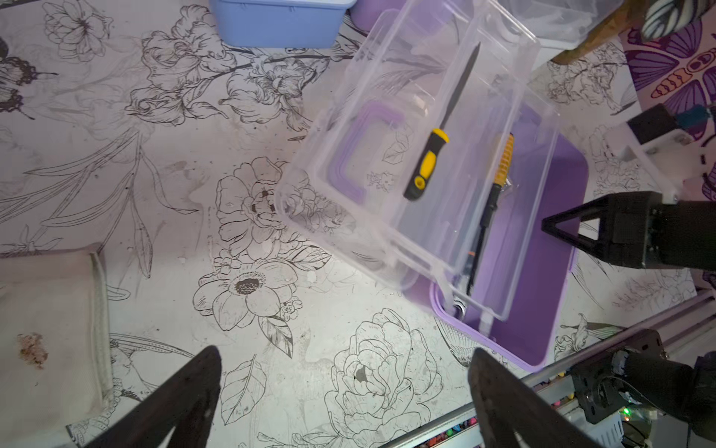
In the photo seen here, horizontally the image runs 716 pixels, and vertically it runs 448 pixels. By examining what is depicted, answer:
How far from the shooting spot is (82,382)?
8.17 inches

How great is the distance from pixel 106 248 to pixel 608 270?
679 mm

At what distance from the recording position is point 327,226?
0.290 metres

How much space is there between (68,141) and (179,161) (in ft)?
0.301

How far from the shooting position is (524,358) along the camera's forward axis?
258 millimetres

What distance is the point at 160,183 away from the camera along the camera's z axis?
0.249 metres

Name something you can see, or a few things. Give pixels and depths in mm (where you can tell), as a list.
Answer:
- white cloth [50, 322]: 205 mm
- lid [391, 221]

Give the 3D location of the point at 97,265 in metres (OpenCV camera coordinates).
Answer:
(-0.221, 0.037, 0.221)

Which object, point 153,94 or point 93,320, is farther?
point 153,94

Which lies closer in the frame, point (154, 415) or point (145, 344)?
point (154, 415)

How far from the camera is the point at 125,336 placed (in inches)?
8.81

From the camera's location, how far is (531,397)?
0.069m

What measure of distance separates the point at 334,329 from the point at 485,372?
0.211 meters

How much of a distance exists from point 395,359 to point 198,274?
0.229m

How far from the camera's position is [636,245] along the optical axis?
0.765ft

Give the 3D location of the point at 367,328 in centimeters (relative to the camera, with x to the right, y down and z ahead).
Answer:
(2.2, 11.6, 28.6)

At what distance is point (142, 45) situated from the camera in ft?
0.859

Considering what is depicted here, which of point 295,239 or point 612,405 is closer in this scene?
point 295,239
